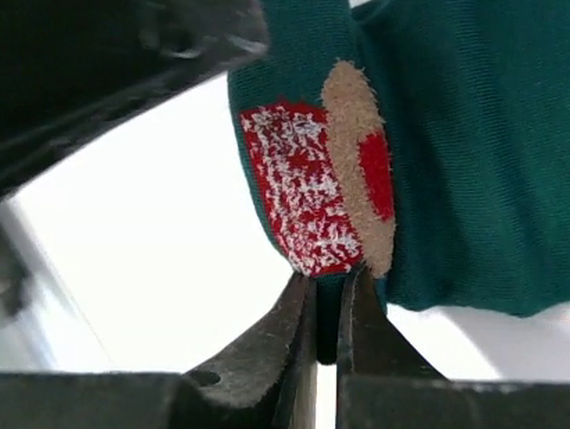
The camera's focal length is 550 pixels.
Query: Please estimate how far pixel (153, 124) lies from pixel (345, 124). Report lengths in centimetres. No need to be exact. Reply in plain English.
Result: My estimate is 14 cm.
Query: Depth of pixel (113, 209) minus depth of pixel (153, 124)? Report lengths in centimetres. No need to be exact. Reply in plain English.
Result: Close to 4 cm.
Query: camera to pixel (515, 293) distance pls
Report lengths in centimetres. No need to be exact. Reply in plain English.
Result: I'd estimate 13 cm.
Query: From the camera, how far is pixel (38, 192)? Report lengths in centimetres. No need to be exact. Reply in plain English.
Result: About 35 cm from the camera.
Query: Is pixel (345, 124) out past 9 cm from the camera?
Result: yes
